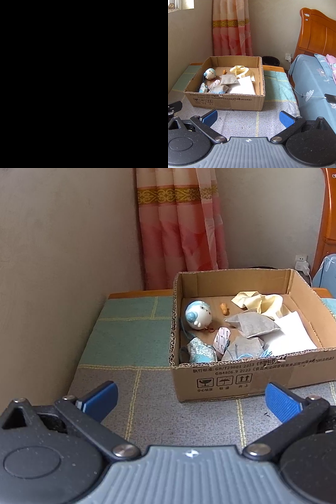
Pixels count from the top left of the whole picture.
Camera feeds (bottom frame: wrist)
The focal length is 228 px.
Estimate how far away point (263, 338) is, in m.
0.347
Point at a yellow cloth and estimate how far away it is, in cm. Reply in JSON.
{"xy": [259, 303], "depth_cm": 39.2}
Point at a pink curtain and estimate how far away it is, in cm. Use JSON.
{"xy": [179, 200], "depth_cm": 72.5}
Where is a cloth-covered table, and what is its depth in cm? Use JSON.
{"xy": [132, 338], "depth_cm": 40.9}
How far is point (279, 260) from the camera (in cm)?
128.5
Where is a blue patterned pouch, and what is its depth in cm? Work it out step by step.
Location: (201, 353)
Endpoints: (188, 352), (213, 348)
Size in pixels = √((213 − 188)² + (352 − 348)²) = 25 px
Real size ≈ 3.7 cm
Distance from the camera = focal length × real size ÷ size in pixels = 228 × 3.7 ÷ 25 = 33.7 cm
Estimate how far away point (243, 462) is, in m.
0.055
